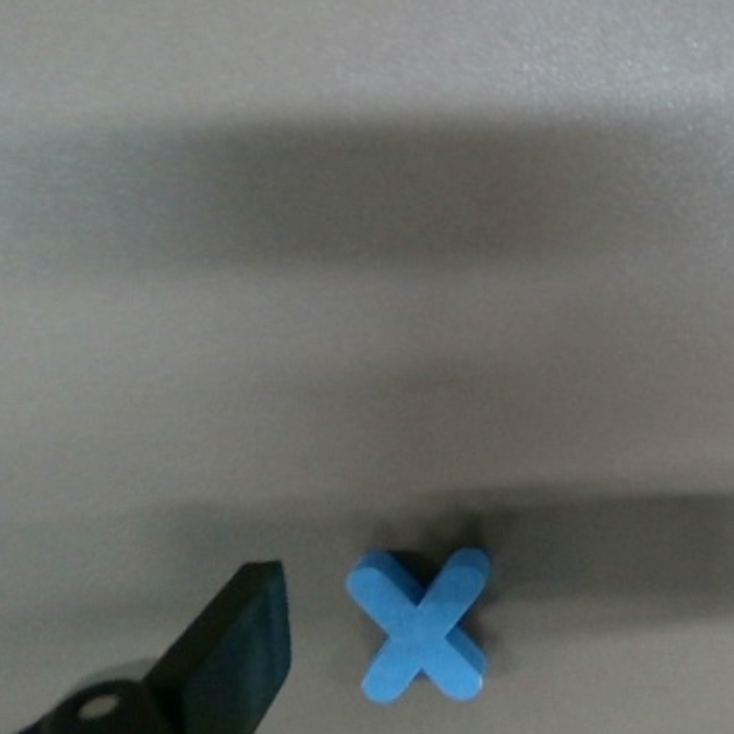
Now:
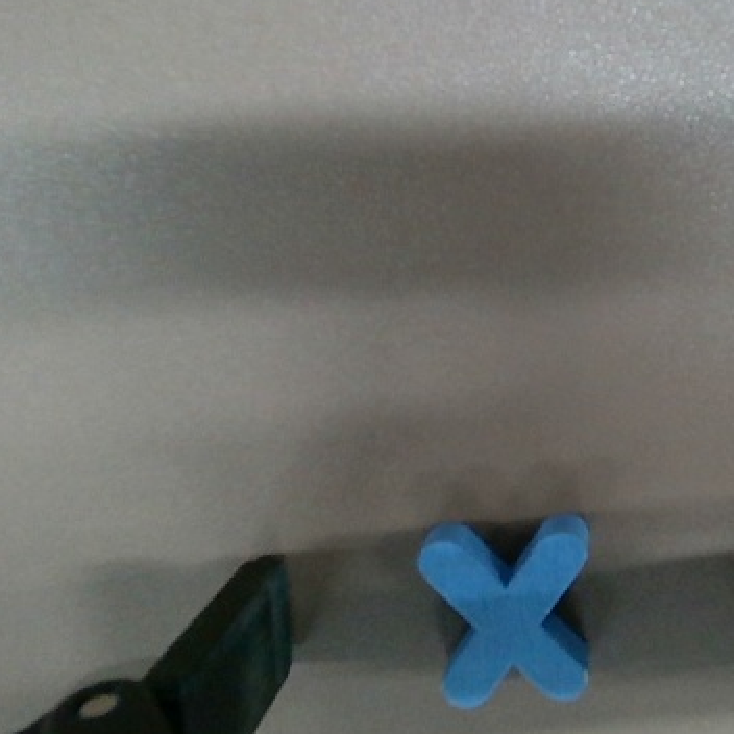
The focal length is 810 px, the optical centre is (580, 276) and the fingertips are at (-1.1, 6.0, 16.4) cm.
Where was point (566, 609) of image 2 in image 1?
[468, 623]
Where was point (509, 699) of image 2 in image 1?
[418, 697]
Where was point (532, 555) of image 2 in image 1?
[439, 583]
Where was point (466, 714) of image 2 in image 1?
[382, 706]
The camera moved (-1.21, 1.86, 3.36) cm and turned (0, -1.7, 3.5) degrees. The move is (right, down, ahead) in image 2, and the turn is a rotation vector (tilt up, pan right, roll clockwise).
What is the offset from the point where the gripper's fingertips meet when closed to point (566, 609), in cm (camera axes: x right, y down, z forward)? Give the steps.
Match in image 1: (468, 623)
Lens distortion: small
With the camera's turn undone = (468, 623) rotated by (0, 1.7, -3.5) degrees = (514, 627)
Parallax in x = 514 - 566 = -52 px
Pixels from centre = 514 - 580 = -66 px
Depth = (focal length * move right - pixels from centre * move ahead) / parallax = (810 * (-1.21) - (-66) * 3.36) / (-52) = (-980.1 - (-221.76)) / (-52) = -758.34 / (-52) = 14.6 cm
Right of the camera = (x - centre x) * depth / focal length = (566 - 580) * 14.6 / 810 = -0.3 cm
Down from the camera = (y - centre y) * depth / focal length = (609 - 276) * 14.6 / 810 = 6.0 cm
From the fingertips = (right, down, depth) - fingertips = (-0.3, 6.0, 14.6) - (-1.1, 6.0, 16.4) = (0.8, 0.0, -1.8) cm
Between the fingers? yes
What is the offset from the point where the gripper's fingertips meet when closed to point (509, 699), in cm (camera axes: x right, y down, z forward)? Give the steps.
Match in image 1: (418, 697)
Lens distortion: small
With the camera's turn undone = (418, 697) rotated by (0, 1.7, -3.5) degrees = (469, 703)
Parallax in x = 469 - 509 = -40 px
Pixels from centre = 469 - 580 = -111 px
Depth = (focal length * move right - pixels from centre * move ahead) / parallax = (810 * (-1.21) - (-111) * 3.36) / (-40) = (-980.1 - (-372.96)) / (-40) = -607.14 / (-40) = 15.2 cm
Right of the camera = (x - centre x) * depth / focal length = (509 - 580) * 15.2 / 810 = -1.3 cm
Down from the camera = (y - centre y) * depth / focal length = (699 - 276) * 15.2 / 810 = 7.9 cm
From the fingertips = (right, down, depth) - fingertips = (-1.3, 7.9, 15.2) - (-1.1, 6.0, 16.4) = (-0.2, 1.9, -1.2) cm
Between the fingers? no
